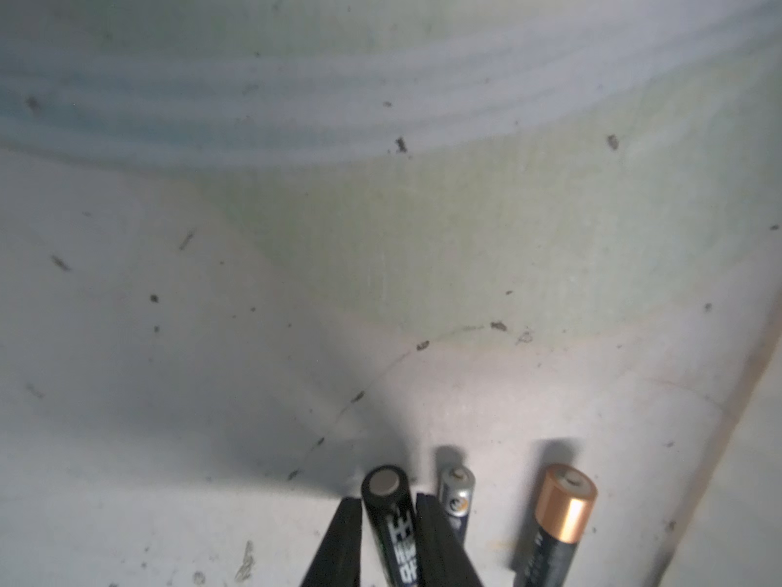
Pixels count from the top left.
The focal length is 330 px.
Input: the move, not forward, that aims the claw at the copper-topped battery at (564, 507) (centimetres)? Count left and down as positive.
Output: -5.3, +0.6
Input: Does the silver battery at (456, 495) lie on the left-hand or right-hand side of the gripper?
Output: right
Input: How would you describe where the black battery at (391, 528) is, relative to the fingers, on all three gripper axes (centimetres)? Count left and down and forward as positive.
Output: -0.1, +0.1, -0.7
